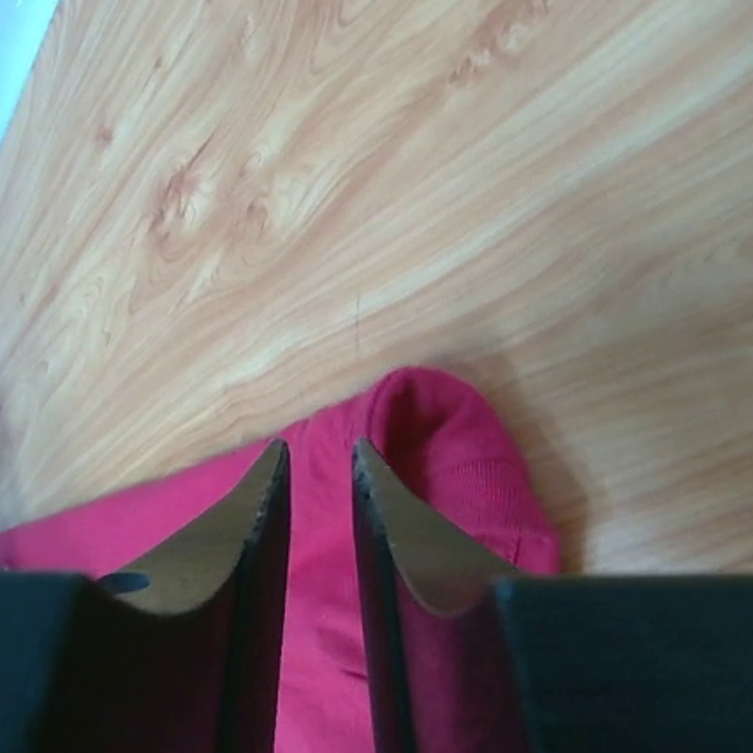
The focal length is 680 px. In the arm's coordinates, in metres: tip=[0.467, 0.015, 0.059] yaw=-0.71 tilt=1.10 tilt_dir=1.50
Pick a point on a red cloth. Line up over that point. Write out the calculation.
Red cloth: pixel (442, 437)
Going straight down, the gripper lands at: (423, 447)
Offset right in the image ≈ 0.005 m
Offset up in the image ≈ 0.003 m
Image right, in the arm's axes = (cos(yaw), sin(yaw)) = (cos(-0.71), sin(-0.71)) = (0.758, -0.652)
Image up, in the arm's axes = (-sin(yaw), cos(yaw)) = (0.652, 0.758)
Move = offset right × image right + offset up × image up = 0.005 × (0.758, -0.652) + 0.003 × (0.652, 0.758) = (0.006, -0.001) m
Target = tip + move = (0.467, 0.015) + (0.006, -0.001) = (0.473, 0.014) m
Length of the move = √(0.006² + (-0.001)²) = 0.006 m
Lined up before the move (within 0.02 m)? 0.006 < 0.02, so yes
